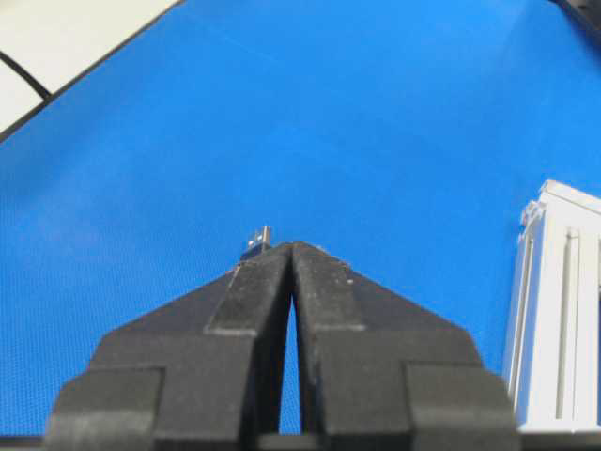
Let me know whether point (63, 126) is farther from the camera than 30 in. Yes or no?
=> No.
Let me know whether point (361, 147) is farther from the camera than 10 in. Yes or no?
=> Yes.
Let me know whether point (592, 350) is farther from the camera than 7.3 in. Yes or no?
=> Yes.
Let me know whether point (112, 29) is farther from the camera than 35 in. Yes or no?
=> No.
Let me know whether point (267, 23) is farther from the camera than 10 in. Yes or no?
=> Yes.
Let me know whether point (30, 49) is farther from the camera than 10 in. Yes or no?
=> Yes.
